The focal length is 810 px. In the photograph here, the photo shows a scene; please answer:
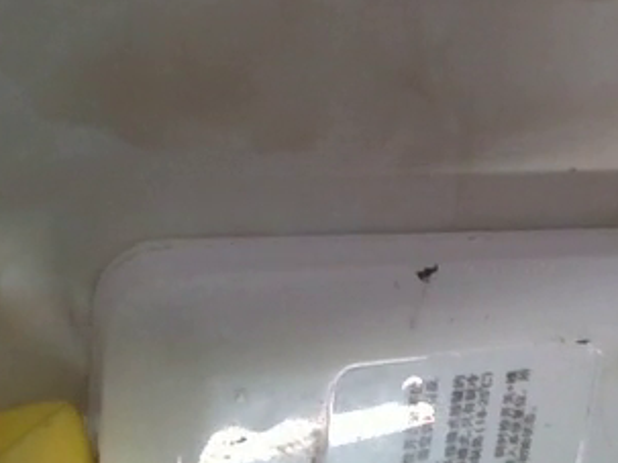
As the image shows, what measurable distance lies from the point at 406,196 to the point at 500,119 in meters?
0.02

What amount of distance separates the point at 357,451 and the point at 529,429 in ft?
0.09

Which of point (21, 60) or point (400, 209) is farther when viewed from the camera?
point (400, 209)

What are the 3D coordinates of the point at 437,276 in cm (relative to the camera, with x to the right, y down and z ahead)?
(1.7, 0.6, 10.5)

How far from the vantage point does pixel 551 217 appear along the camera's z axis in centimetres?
12.7

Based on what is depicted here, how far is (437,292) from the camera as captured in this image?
0.342 ft

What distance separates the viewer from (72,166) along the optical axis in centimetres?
9.9

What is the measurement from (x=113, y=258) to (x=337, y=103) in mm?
35

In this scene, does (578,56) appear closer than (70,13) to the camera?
No

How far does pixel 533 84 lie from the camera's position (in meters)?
0.12

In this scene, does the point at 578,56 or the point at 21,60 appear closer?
the point at 21,60

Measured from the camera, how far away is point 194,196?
0.10m

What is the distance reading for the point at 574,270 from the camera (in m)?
0.11

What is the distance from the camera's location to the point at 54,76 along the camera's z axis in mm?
95

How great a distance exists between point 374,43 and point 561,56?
0.104 ft

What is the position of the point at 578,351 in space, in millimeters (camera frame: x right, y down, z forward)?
(39, 17, 113)

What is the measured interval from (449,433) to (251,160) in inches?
1.78

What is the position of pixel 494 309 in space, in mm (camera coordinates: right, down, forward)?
(25, 10, 108)

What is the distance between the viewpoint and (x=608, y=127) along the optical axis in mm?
125

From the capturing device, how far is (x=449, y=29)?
0.361 feet
